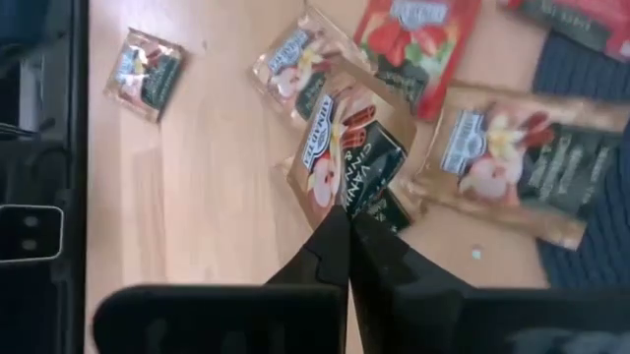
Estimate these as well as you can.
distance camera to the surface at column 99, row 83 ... 30 centimeters
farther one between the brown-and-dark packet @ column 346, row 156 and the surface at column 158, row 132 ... the surface at column 158, row 132
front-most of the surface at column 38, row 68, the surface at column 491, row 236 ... the surface at column 491, row 236
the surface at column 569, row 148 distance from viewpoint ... 15 centimeters
